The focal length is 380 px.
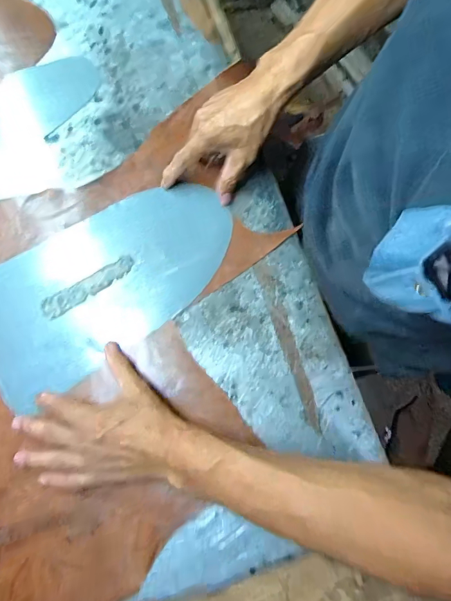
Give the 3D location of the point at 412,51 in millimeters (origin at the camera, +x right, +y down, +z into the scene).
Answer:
(115, -154, 221)

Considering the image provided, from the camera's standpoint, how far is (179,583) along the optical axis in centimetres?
36.7

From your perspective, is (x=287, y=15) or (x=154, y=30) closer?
(x=154, y=30)

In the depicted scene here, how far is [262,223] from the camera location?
441mm

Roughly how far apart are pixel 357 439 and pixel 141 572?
238mm

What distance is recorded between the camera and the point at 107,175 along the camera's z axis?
0.45 m

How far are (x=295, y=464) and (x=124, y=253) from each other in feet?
0.91

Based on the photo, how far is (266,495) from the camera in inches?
11.71

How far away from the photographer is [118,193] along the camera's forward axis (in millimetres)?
449

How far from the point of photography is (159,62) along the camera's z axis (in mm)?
479

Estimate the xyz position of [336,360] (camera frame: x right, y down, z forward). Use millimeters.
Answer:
(118, 62, 410)

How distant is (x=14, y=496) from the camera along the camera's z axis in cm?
37.6

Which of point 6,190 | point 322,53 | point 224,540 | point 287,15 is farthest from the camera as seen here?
point 287,15

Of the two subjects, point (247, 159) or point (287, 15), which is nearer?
point (247, 159)

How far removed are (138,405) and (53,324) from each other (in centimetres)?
13.7

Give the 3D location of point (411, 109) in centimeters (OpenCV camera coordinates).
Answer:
(11.7, -12.0, 22.9)

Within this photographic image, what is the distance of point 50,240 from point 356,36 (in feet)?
1.25

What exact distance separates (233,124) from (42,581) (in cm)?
47.0

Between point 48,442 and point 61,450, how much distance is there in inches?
0.66

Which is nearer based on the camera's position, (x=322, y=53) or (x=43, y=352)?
(x=322, y=53)

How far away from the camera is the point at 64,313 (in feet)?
1.36

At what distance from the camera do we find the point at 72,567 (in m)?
0.37

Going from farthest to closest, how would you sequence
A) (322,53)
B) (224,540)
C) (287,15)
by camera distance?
1. (287,15)
2. (224,540)
3. (322,53)
